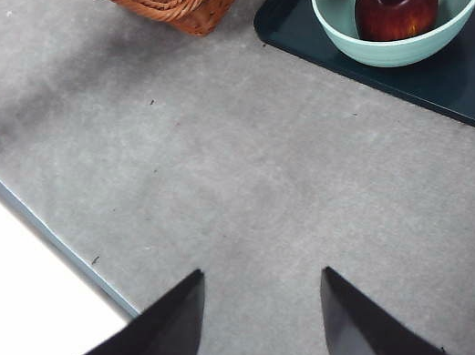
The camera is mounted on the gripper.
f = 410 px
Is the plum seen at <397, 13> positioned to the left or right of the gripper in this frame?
right
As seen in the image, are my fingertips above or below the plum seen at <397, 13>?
below
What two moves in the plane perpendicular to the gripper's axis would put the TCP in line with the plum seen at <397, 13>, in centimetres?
right 9.7, up 7.9
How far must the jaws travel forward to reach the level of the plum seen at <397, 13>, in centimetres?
21.2
